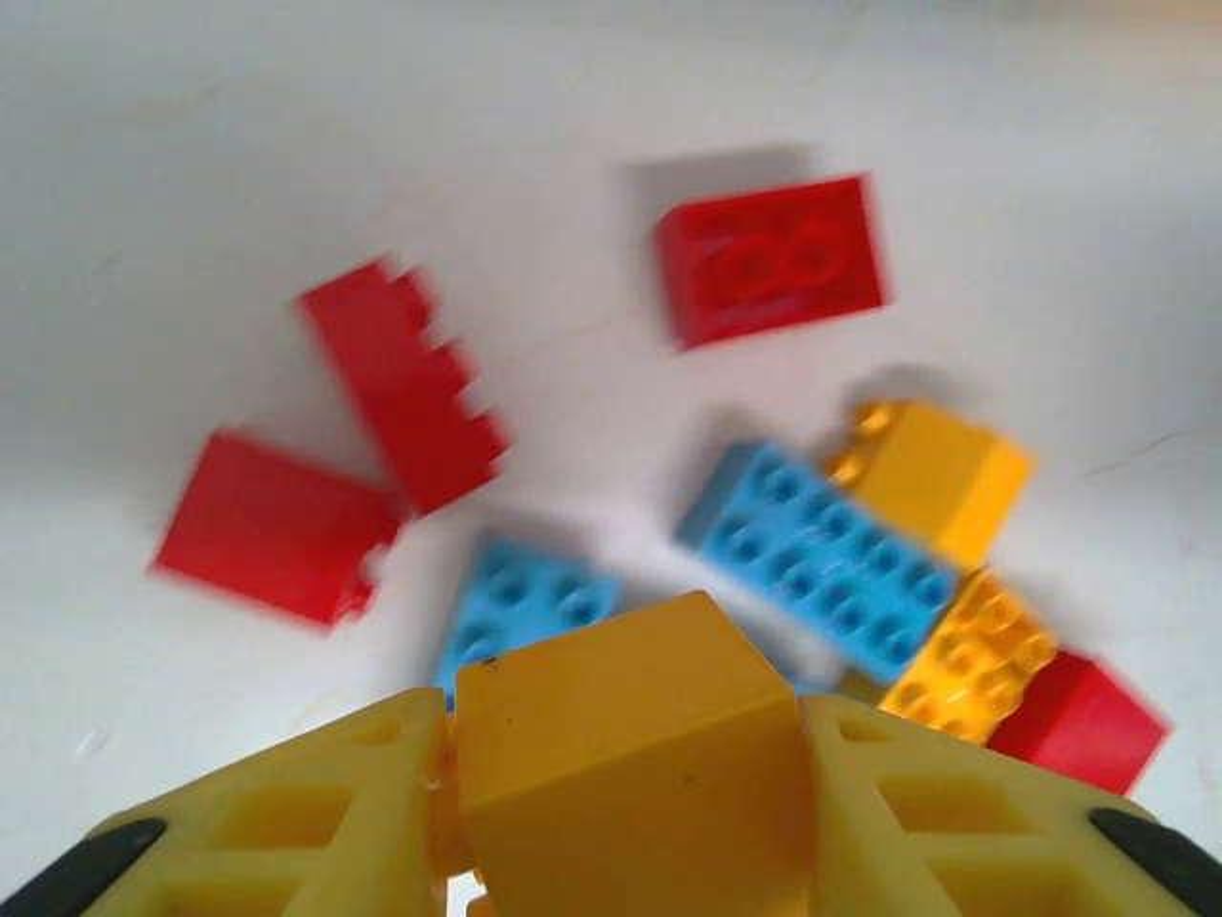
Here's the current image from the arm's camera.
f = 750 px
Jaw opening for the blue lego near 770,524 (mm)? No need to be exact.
29 mm
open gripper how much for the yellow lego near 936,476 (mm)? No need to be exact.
40 mm
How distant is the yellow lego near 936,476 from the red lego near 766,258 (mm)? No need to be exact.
65 mm
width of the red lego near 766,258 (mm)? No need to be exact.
30 mm
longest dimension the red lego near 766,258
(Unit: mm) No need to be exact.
49 mm
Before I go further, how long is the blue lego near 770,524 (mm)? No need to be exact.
66 mm
